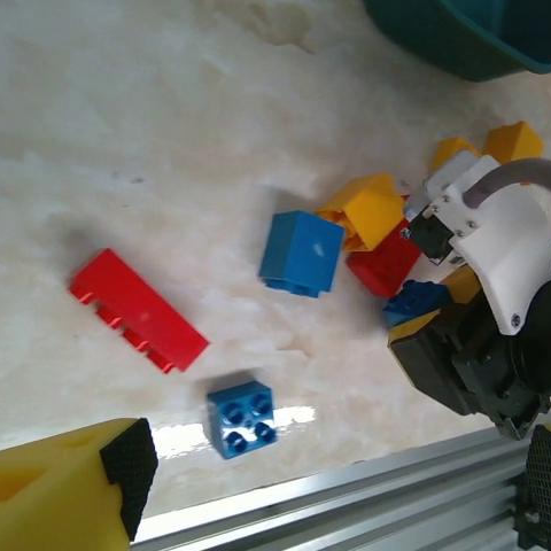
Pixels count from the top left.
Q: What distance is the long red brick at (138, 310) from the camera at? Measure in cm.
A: 19.9 cm or so.
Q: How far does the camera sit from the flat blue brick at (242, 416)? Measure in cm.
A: Estimated at 23.9 cm.
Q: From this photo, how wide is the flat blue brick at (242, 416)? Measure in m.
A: It's about 0.037 m across.
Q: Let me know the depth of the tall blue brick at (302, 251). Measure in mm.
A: About 243 mm.
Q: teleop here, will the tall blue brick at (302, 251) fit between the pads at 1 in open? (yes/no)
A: No.
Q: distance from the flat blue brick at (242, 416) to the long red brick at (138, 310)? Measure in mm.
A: That's roughly 80 mm.
